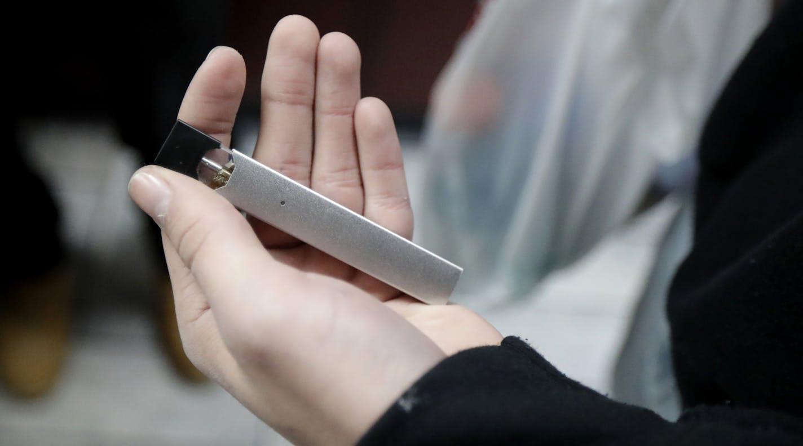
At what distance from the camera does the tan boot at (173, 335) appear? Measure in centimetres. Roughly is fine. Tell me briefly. The camera is 161 centimeters from the tan boot at (173, 335).
